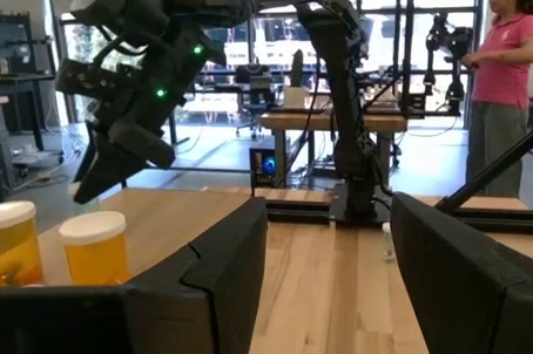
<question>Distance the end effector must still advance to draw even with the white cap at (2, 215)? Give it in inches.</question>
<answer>The white cap at (2, 215): 6.7 in.</answer>
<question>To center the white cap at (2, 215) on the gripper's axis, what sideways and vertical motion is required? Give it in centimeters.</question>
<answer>Move the gripper 24.7 cm to the left and 10.2 cm down.</answer>
